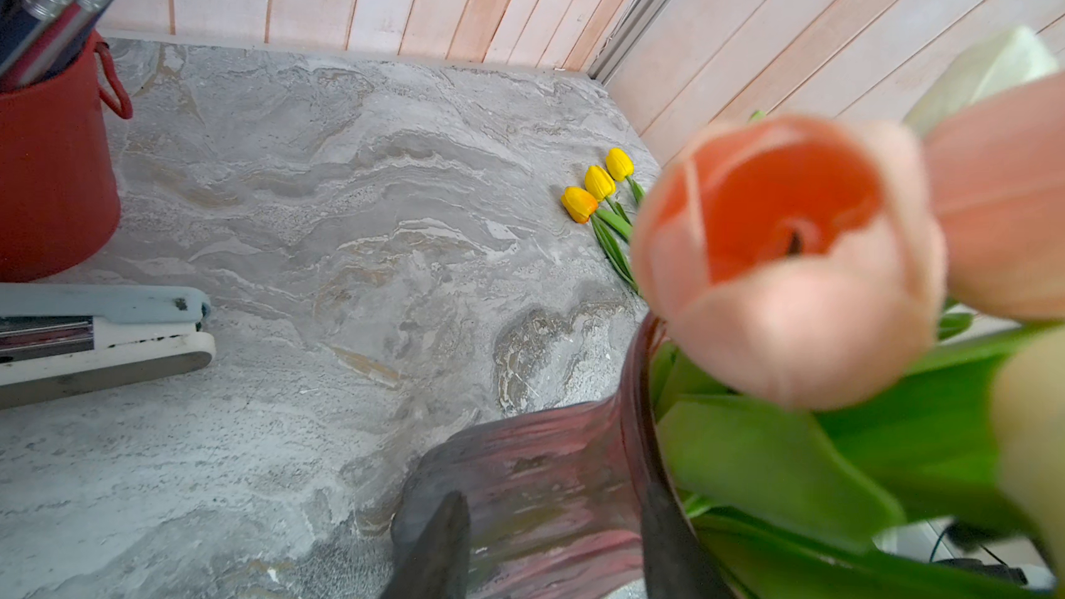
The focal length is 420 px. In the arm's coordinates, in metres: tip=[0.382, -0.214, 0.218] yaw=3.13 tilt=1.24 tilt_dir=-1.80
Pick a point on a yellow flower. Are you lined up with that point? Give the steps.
Yellow flower: at (577, 200)
Spot straight below the gripper: (351, 591)
Offset right in the image ≈ 0.137 m
Offset up in the image ≈ 0.343 m
Image right, in the arm's axes = (cos(yaw), sin(yaw)) = (cos(3.13), sin(3.13)) = (-1.000, 0.012)
Image up, in the arm's axes = (-sin(yaw), cos(yaw)) = (-0.012, -1.000)
Move = offset right × image right + offset up × image up = 0.137 × (-1.000, 0.012) + 0.343 × (-0.012, -1.000) = (-0.141, -0.341) m
Goal = tip + move = (0.382, -0.214) + (-0.141, -0.341) = (0.241, -0.555) m
Length of the move = √((-0.141)² + (-0.341)²) = 0.369 m
Lined up (within 0.02 m)? 0.369 ≥ 0.02, so no
